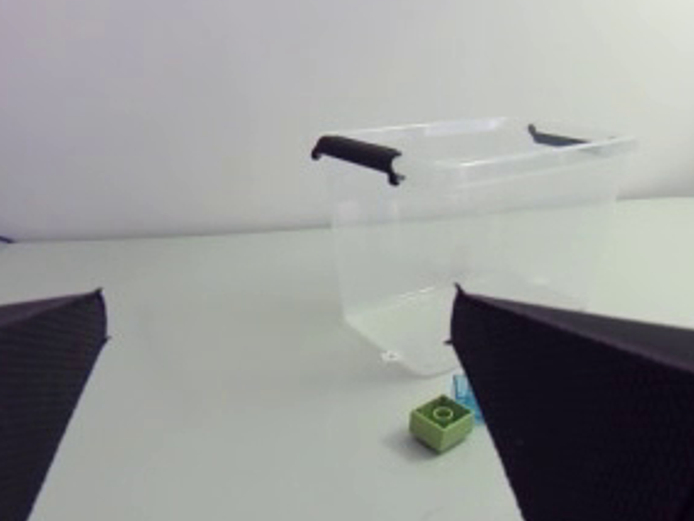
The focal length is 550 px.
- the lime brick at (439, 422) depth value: 0.36 m.
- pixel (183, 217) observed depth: 0.78 m.
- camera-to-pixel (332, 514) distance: 0.30 m.
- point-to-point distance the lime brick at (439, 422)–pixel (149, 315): 0.32 m.
